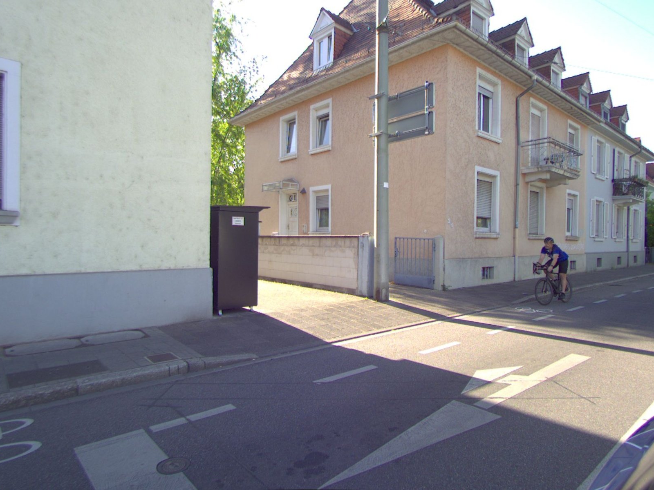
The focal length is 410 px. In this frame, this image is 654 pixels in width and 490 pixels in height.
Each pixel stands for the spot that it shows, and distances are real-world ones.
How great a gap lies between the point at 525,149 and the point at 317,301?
11.3 meters

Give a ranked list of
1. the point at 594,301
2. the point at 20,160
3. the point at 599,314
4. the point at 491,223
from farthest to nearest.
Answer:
the point at 491,223
the point at 594,301
the point at 599,314
the point at 20,160

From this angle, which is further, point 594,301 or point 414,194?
point 414,194

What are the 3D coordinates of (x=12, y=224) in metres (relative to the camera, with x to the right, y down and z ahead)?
(-4.18, -0.26, 5.23)

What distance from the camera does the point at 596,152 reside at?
21.4m

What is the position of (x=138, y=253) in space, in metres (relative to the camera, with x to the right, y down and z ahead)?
(-2.99, 0.13, 6.33)

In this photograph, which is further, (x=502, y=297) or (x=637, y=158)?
(x=637, y=158)

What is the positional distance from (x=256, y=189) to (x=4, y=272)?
49.6 ft

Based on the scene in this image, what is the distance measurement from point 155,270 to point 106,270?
733 millimetres

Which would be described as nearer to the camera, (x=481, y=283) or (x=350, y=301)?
(x=350, y=301)

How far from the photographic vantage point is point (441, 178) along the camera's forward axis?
40.6 feet

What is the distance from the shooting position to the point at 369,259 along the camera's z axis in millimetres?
9933

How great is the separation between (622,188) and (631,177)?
3.46 feet

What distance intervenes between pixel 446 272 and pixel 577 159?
1264 centimetres

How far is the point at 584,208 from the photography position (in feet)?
66.8

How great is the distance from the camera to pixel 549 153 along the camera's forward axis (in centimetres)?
1731

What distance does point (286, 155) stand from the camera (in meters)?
18.0

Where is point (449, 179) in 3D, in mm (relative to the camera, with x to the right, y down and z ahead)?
(3658, -1884, 12297)

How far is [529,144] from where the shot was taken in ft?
52.5

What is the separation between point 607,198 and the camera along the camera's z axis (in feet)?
75.3

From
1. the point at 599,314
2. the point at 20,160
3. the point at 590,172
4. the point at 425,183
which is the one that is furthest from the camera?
the point at 590,172

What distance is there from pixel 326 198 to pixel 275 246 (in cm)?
435

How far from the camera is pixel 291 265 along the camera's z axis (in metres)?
12.3
